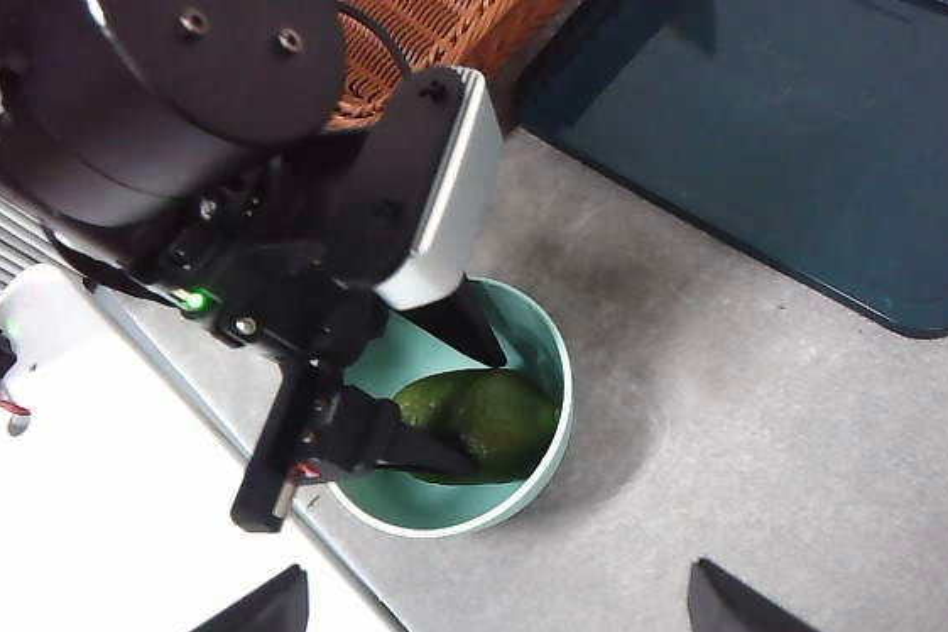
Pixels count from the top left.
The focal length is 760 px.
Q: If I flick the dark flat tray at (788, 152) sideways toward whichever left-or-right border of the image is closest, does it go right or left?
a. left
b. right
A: b
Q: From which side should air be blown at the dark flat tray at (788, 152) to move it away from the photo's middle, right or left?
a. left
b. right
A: a
